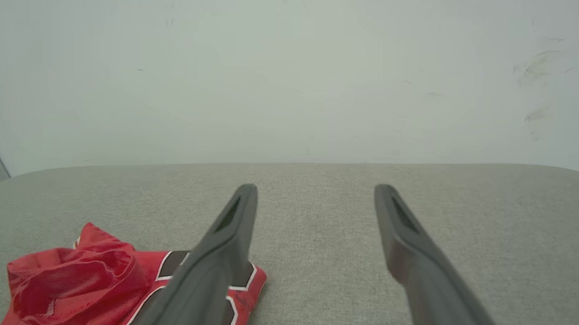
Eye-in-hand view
How far away from the viewer does pixel x=558, y=48 sit in inches? -> 19.7
Compare pixel x=181, y=230 with pixel x=86, y=248: which one is closer to the camera? -> pixel x=86, y=248
What's the depth to pixel x=125, y=187 in inches? -> 19.3
Depth estimate for pixel x=248, y=172, please. (Unit: inches) -> 19.3
Camera-to-pixel x=556, y=248 range in inches? -> 10.0
